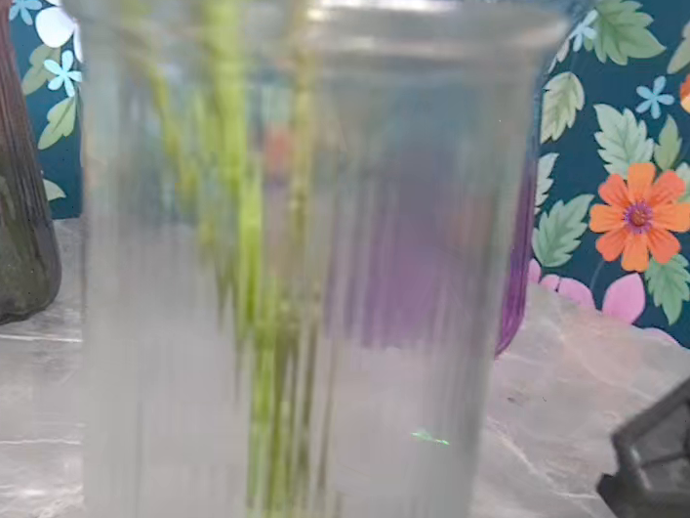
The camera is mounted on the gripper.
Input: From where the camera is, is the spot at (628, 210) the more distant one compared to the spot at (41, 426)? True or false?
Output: True
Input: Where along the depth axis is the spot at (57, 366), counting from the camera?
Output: 0.381 metres
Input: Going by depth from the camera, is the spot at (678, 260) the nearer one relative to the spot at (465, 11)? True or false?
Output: False
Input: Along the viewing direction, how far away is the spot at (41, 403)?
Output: 0.343 metres
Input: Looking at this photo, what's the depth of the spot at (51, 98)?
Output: 0.643 metres
